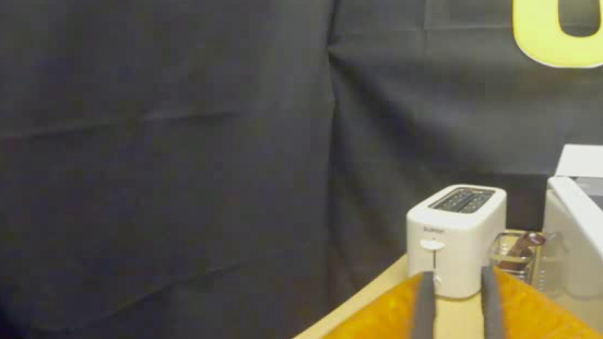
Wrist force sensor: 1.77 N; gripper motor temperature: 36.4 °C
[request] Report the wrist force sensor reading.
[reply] 1.77 N
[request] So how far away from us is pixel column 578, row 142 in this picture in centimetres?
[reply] Roughly 62.7 cm
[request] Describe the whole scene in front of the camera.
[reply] A white toaster stands on a light wooden surface, with a clear container and part of a white appliance or box to its right. Dark cloth hangs behind them, with part of a yellow shape at the top right. Orange gripper fingers with dark tips reach in from the bottom edge.
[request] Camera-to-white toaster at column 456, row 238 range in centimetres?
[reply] Roughly 51.4 cm
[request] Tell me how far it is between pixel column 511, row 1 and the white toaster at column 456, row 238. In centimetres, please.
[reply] Roughly 69.1 cm
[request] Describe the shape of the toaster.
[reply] It is a boxy block with rounded corners and a long, narrow top.
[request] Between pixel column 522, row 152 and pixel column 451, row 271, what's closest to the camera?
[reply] Pixel column 451, row 271
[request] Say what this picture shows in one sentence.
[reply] A gripper with orange fingers is near a white toaster on a light wooden surface, in front of a dark cloth backdrop.
